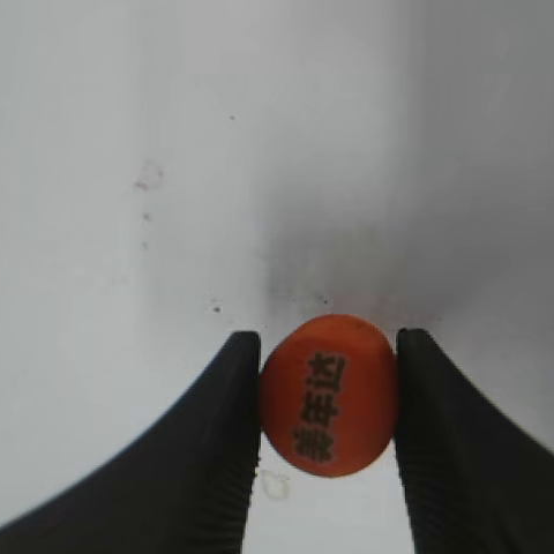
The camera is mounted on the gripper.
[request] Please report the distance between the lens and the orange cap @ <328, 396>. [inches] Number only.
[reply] 4.1
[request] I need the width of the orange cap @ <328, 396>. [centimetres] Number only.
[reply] 2.6
